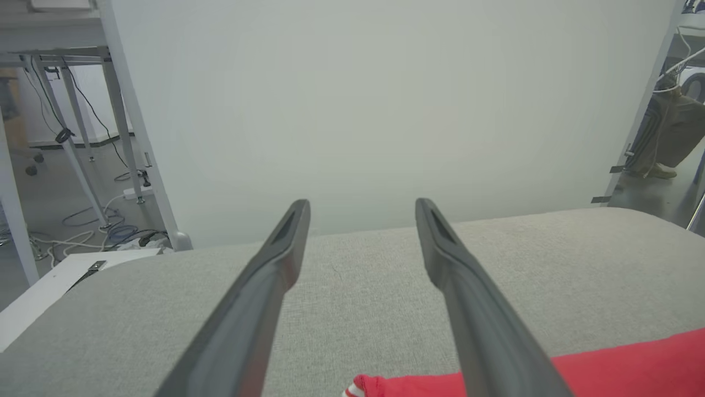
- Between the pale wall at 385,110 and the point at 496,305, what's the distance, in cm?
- roughly 57.7 cm
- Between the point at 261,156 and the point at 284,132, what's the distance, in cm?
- roughly 8.1 cm
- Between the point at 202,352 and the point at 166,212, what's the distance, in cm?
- roughly 76.6 cm
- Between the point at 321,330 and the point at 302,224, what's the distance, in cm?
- roughly 24.0 cm
